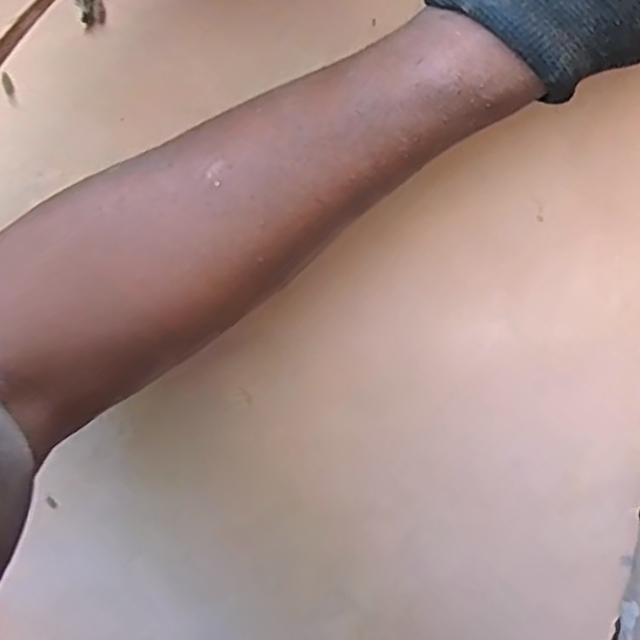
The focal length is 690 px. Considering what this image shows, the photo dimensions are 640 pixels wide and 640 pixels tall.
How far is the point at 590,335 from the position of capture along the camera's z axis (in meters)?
0.357

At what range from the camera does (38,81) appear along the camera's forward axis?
0.298 m

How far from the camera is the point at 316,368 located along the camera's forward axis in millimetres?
373

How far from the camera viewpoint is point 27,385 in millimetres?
274

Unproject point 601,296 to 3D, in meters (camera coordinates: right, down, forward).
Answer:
(0.147, -0.011, 0.346)

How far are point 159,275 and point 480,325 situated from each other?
17.5cm

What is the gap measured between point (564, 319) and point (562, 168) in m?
0.085

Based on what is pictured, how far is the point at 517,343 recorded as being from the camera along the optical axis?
365 millimetres

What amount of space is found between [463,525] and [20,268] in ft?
1.046

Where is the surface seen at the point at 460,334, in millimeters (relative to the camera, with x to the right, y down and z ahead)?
(75, 7, 363)

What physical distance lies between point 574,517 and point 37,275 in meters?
0.365

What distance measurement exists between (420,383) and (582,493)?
15.7cm

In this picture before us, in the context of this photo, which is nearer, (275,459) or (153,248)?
(153,248)

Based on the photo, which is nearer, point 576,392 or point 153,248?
point 153,248

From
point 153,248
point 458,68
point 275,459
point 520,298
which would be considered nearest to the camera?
point 458,68

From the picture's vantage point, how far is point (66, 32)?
11.07 inches

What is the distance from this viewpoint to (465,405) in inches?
15.29

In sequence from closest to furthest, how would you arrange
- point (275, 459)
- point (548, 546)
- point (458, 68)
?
point (458, 68)
point (275, 459)
point (548, 546)

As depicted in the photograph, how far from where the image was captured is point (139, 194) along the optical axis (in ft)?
0.846

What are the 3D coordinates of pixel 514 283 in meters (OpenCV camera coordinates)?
(0.100, -0.018, 0.346)

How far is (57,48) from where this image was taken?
28.7 centimetres

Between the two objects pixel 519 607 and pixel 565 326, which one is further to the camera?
pixel 519 607

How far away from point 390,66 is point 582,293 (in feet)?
0.589
